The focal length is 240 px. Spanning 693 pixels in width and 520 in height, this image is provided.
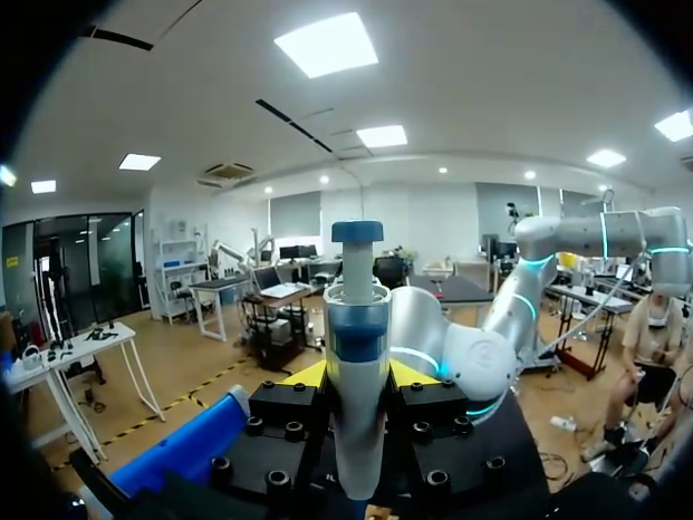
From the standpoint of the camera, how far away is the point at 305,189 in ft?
18.02

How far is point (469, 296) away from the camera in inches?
68.50

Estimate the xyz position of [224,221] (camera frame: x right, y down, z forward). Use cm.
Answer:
(-289.8, -94.5, 507.6)

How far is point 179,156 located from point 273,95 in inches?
74.72

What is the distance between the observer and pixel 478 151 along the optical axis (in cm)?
303.2

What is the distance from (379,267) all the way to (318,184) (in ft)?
9.04

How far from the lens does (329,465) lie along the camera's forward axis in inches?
14.09

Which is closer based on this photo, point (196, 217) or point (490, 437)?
point (490, 437)

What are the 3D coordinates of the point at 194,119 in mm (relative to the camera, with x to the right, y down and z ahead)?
(-1602, -1494, 1782)

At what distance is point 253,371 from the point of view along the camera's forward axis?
2.05m

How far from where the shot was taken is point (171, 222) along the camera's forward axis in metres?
3.69

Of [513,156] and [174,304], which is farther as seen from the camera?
[174,304]

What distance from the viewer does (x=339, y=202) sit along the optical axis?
5.67 m

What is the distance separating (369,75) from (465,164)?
271.8cm

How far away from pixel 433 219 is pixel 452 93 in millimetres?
3488

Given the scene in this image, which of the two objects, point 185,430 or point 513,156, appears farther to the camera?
point 513,156

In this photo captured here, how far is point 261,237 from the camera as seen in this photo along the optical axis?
6.30 m
